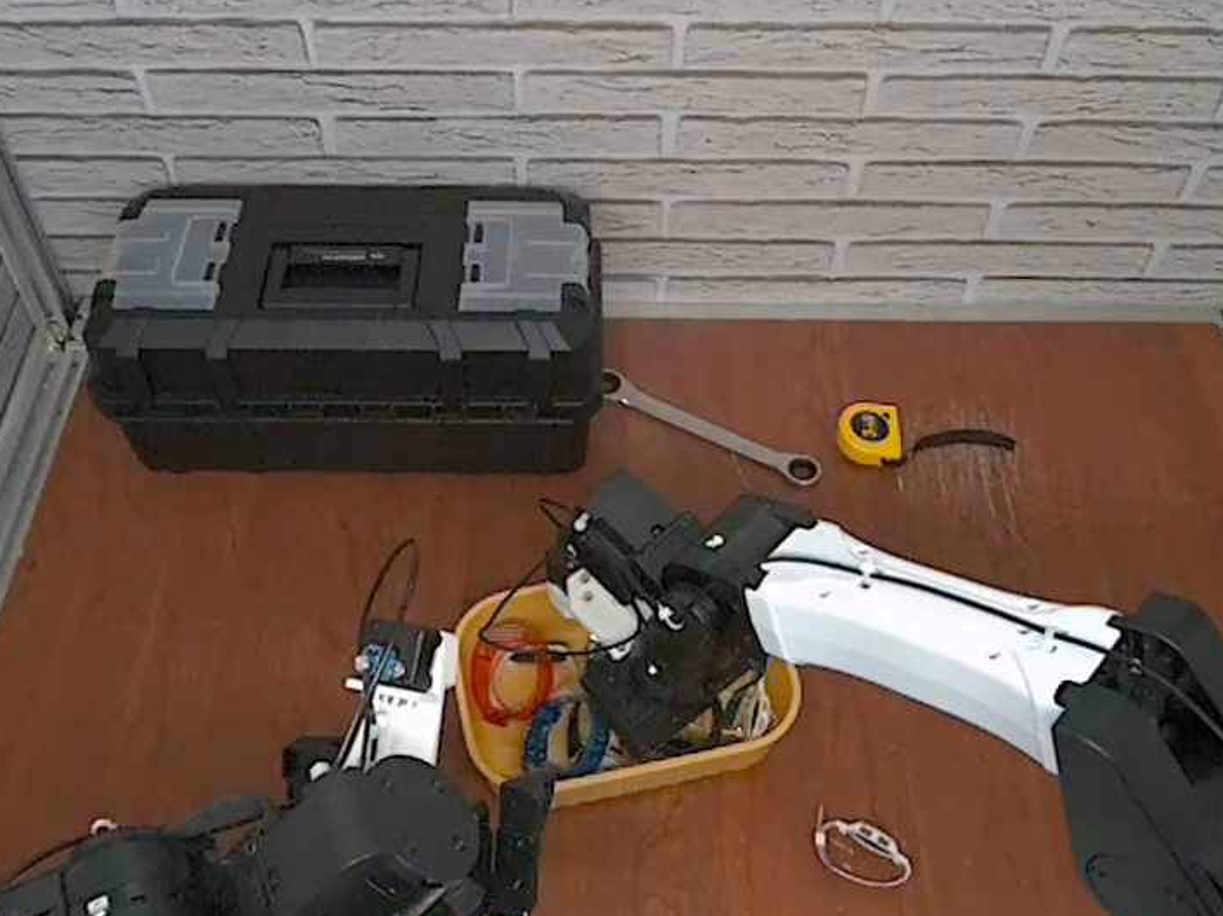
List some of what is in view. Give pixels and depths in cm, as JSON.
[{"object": "yellow tape measure", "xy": [868, 432], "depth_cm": 110.9}, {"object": "silver combination wrench", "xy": [802, 470], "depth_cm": 111.0}, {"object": "black grey toolbox", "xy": [369, 328], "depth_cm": 97.6}]
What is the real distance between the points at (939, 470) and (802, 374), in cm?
16.0
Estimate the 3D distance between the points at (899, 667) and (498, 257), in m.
0.548
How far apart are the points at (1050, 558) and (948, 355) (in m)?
0.237
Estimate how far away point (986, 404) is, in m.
1.169
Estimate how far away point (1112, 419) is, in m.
1.153
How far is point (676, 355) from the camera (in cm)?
121.7
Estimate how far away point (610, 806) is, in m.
0.908
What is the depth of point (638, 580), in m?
0.721
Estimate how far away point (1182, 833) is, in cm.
50.5
